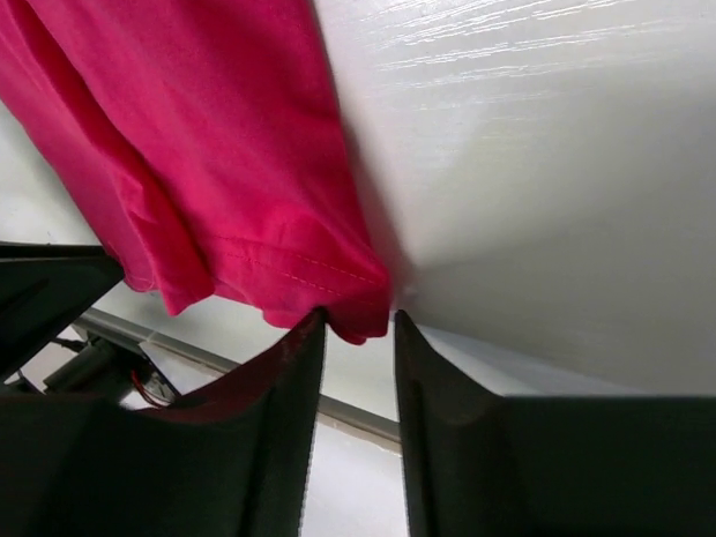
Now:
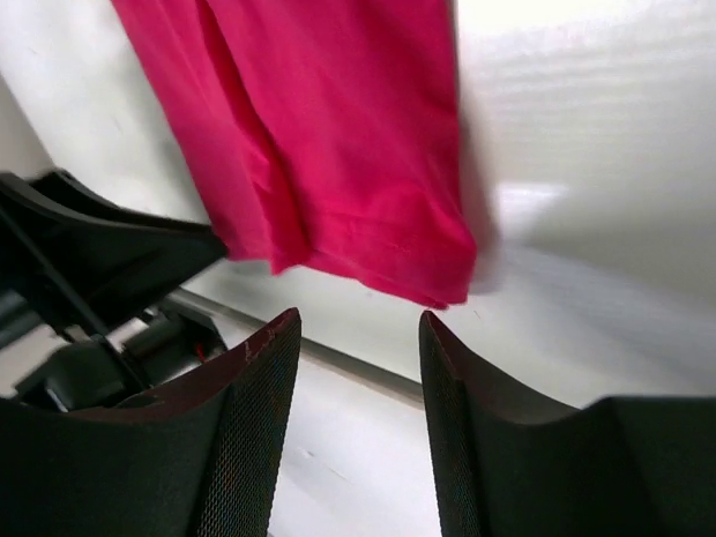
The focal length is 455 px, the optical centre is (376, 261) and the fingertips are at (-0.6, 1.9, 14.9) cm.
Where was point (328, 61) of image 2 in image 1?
[171, 67]
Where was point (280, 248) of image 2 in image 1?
[171, 284]
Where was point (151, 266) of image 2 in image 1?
[38, 298]
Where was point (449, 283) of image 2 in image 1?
[366, 314]
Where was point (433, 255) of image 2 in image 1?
[340, 285]
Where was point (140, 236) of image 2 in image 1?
[19, 268]
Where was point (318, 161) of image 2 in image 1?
[195, 182]
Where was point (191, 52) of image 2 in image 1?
[26, 58]
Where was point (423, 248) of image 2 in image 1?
[327, 279]
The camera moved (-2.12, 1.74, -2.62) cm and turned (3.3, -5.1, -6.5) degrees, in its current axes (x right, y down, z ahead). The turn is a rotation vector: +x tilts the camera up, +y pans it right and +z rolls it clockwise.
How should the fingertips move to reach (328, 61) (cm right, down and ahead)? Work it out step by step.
In image 1: (171, 67)
Lens distortion: small
Without the rotation = (171, 67) rotated by (-3.3, 5.1, 6.5) degrees = (242, 85)
Parallax in x = 242 - 328 = -86 px
Pixels from centre = 242 - 376 = -134 px
Depth = (focal length * move right - pixels from centre * move ahead) / parallax = (455 * (-2.12) - (-134) * (-2.62)) / (-86) = (-964.6 - 351.08) / (-86) = -1315.68 / (-86) = 15.3 cm
Right of the camera = (x - centre x) * depth / focal length = (328 - 376) * 15.3 / 455 = -1.6 cm
Down from the camera = (y - centre y) * depth / focal length = (61 - 261) * 15.3 / 455 = -6.7 cm
From the fingertips = (right, down, depth) - fingertips = (-1.6, -6.7, 15.3) - (-0.6, 1.9, 14.9) = (-1.0, -8.6, 0.4) cm
Would closing now pinch that exact spot? no
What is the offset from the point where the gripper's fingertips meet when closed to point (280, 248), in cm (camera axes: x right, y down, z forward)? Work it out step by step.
In image 1: (171, 284)
Lens distortion: small
Without the rotation = (171, 284) rotated by (-3.3, 5.1, 6.5) degrees = (215, 289)
Parallax in x = 215 - 280 = -65 px
Pixels from centre = 215 - 376 = -161 px
Depth = (focal length * move right - pixels from centre * move ahead) / parallax = (455 * (-2.12) - (-161) * (-2.62)) / (-65) = (-964.6 - 421.82) / (-65) = -1386.42 / (-65) = 21.3 cm
Right of the camera = (x - centre x) * depth / focal length = (280 - 376) * 21.3 / 455 = -4.5 cm
Down from the camera = (y - centre y) * depth / focal length = (248 - 261) * 21.3 / 455 = -0.6 cm
From the fingertips = (right, down, depth) - fingertips = (-4.5, -0.6, 21.3) - (-0.6, 1.9, 14.9) = (-3.9, -2.5, 6.4) cm
Would closing now pinch that exact spot? no
